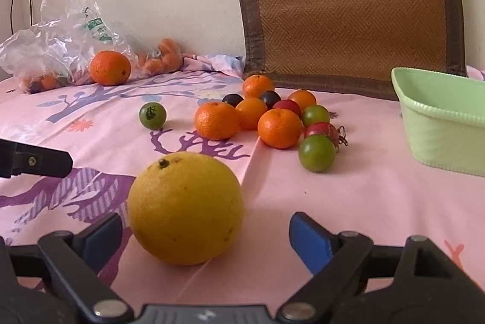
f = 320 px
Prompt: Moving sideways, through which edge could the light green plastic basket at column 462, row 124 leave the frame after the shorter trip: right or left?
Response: right

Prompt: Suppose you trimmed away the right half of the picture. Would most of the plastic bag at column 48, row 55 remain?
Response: yes

